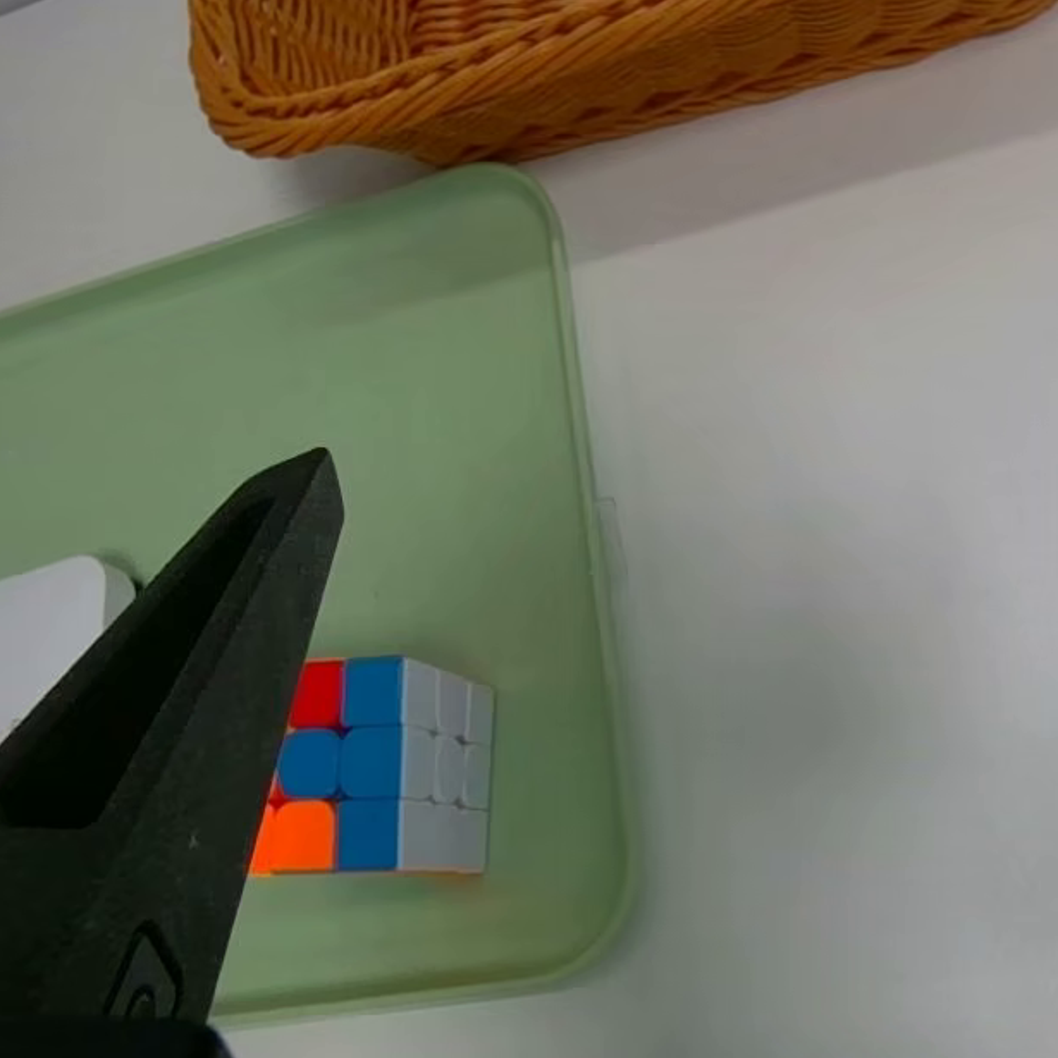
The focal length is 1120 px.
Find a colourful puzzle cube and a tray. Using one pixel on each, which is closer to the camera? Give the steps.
Colourful puzzle cube: pixel (384, 771), depth ≈ 28.8 cm
Tray: pixel (31, 441), depth ≈ 42.5 cm
Depths: 28.8 < 42.5
Closer to the camera: colourful puzzle cube
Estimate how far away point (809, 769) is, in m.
0.314
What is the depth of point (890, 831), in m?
0.304
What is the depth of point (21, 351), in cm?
43.8
